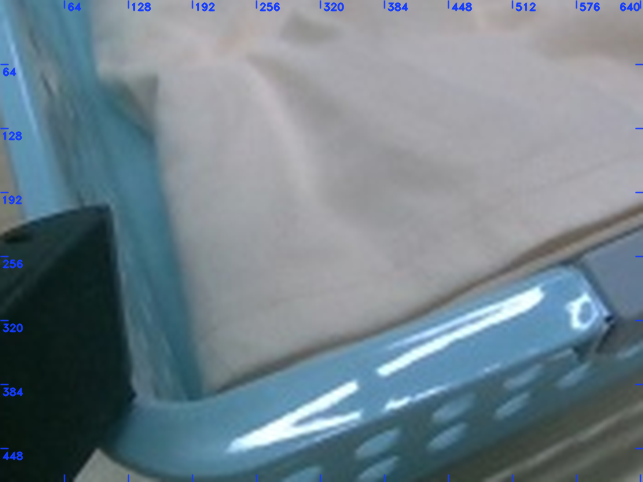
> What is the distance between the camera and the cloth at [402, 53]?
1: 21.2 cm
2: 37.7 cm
1: 21.2 cm
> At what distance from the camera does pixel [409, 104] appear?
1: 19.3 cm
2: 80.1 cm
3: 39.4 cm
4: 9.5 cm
1: 19.3 cm
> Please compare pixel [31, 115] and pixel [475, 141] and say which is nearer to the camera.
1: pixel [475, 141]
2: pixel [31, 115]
2: pixel [31, 115]
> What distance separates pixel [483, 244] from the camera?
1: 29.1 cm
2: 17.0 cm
2: 17.0 cm
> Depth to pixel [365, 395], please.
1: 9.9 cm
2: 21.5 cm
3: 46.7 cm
1: 9.9 cm
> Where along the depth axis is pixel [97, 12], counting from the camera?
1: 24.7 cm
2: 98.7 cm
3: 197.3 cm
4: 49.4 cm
1: 24.7 cm
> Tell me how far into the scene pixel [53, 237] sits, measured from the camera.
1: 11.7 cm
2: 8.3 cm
2: 8.3 cm
